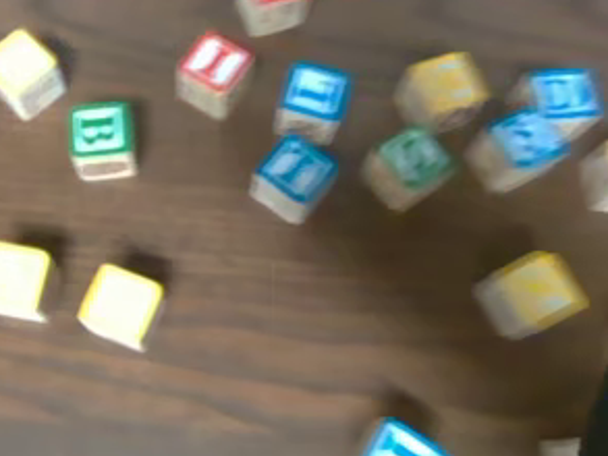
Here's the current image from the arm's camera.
the spot at (349, 285) depth from viewpoint ... 35.9 cm
camera-to-spot at (592, 119) distance ... 37.8 cm
measured depth of the spot at (204, 50) ... 36.0 cm
sensor-to-spot at (212, 253) distance ... 35.4 cm
3D distance between the spot at (204, 50) and the spot at (129, 67) ... 5.4 cm
the spot at (129, 67) range from camera ... 38.4 cm
